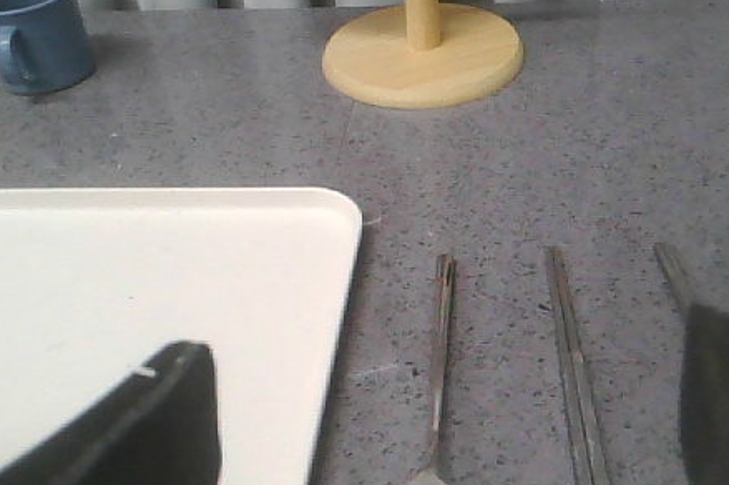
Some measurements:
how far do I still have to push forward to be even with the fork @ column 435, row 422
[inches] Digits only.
7.2
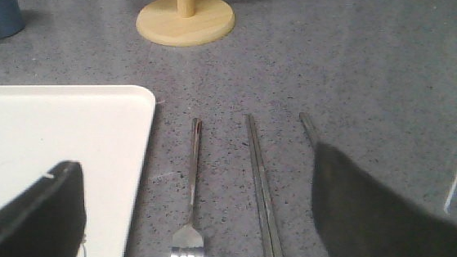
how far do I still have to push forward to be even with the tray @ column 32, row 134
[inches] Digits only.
10.7
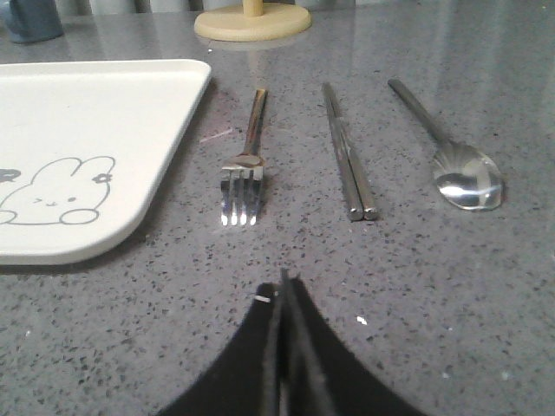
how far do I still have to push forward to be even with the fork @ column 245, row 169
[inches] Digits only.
4.7
